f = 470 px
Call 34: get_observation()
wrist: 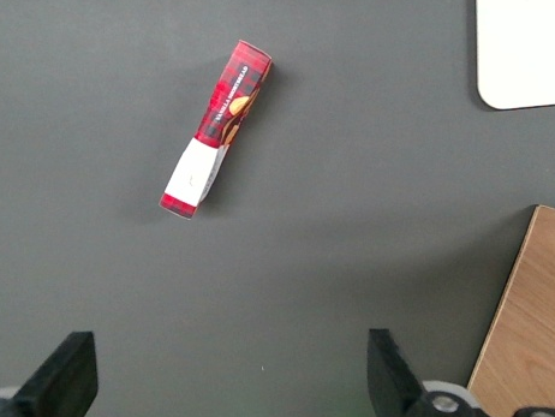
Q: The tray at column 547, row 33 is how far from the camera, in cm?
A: Estimated at 60.1 cm.
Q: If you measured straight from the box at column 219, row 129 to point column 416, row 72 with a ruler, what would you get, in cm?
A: Roughly 28.1 cm.
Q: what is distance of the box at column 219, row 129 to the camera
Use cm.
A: Roughly 51.4 cm.
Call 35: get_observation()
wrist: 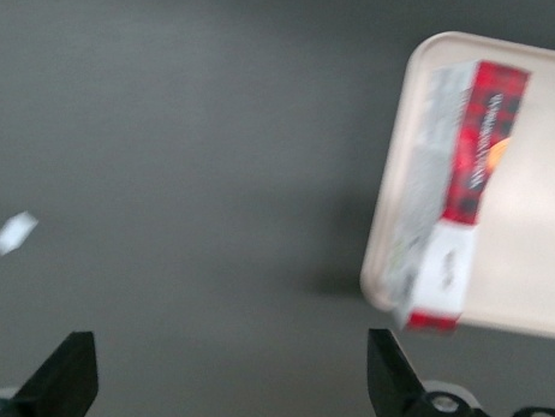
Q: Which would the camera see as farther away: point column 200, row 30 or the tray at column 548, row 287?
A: The tray at column 548, row 287 is the farther one.
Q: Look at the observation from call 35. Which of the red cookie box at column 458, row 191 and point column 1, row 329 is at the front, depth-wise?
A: The red cookie box at column 458, row 191, I think.
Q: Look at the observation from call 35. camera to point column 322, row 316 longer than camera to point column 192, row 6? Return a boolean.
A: True
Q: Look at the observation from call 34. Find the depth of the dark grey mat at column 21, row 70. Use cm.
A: Roughly 59.3 cm from the viewpoint.
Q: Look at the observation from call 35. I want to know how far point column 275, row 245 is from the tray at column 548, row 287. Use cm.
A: That's roughly 27.9 cm.
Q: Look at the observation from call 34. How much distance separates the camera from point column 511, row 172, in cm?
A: That's 64.5 cm.
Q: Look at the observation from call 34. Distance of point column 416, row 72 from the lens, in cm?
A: Point column 416, row 72 sits about 61.0 cm away.
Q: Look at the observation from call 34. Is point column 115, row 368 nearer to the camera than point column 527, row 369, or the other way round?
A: Pretty sure it's point column 527, row 369.
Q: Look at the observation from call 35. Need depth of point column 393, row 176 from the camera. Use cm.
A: Close to 45.1 cm.
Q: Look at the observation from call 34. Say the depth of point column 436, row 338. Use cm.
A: Depth: 69.7 cm.
